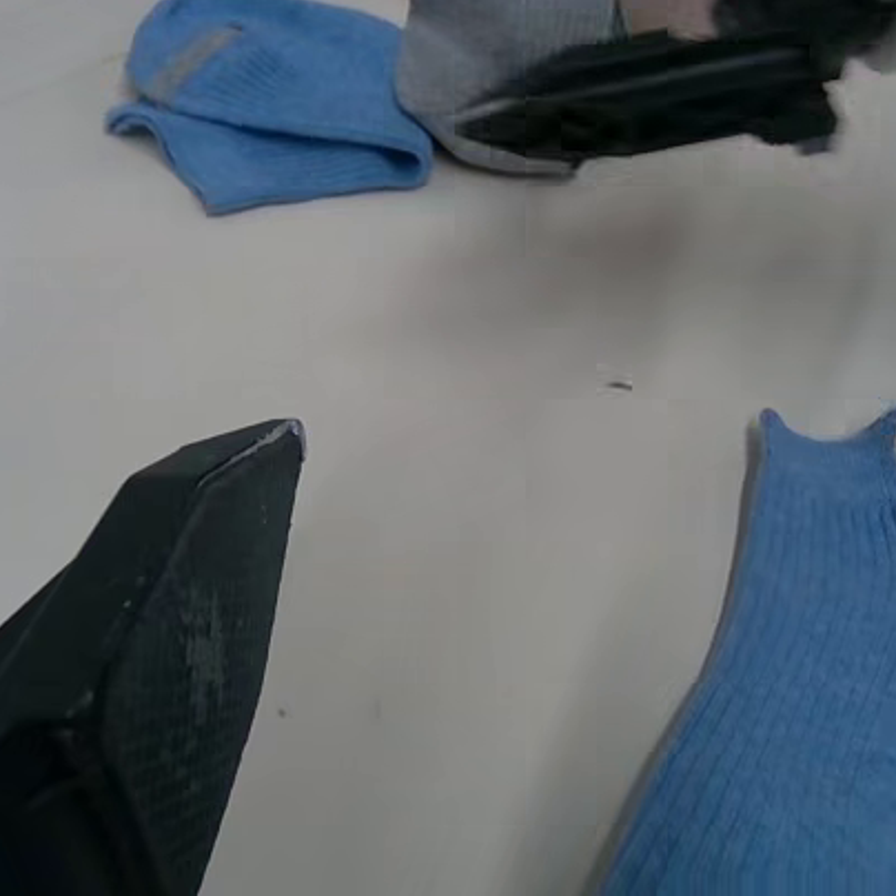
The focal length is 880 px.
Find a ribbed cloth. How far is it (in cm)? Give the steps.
Pixel: (267, 103)
Opposite edges: (108, 115), (391, 76)
Apparent span = sqrt((391 - 108)**2 + (115 - 76)**2) = 286 px
True span ~ 9.9 cm
Depth = focal length * true span / apparent span = 880 * 9.9 / 286 = 30.5 cm
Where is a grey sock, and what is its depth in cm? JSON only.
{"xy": [489, 18], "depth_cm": 33.4}
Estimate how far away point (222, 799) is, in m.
0.074
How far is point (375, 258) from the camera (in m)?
0.269
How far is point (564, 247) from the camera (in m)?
0.291
